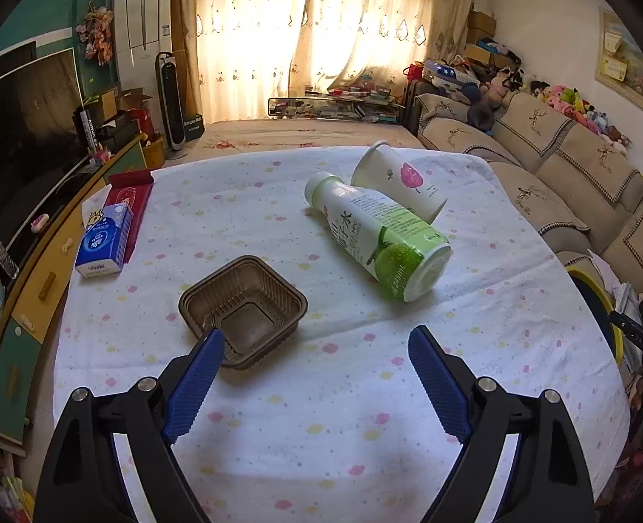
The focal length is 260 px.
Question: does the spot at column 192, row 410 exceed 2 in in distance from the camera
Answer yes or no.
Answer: Yes.

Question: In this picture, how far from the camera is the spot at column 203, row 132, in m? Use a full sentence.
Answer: The z-distance from the camera to the spot at column 203, row 132 is 2.040 m.

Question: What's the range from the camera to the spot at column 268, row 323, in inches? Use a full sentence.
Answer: The spot at column 268, row 323 sits 7.0 in from the camera.

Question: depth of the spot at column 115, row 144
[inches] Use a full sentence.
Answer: The spot at column 115, row 144 sits 46.3 in from the camera.

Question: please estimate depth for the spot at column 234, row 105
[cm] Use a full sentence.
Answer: Relative to the camera, the spot at column 234, row 105 sits at a depth of 216.6 cm.

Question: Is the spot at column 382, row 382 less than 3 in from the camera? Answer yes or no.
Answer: No.

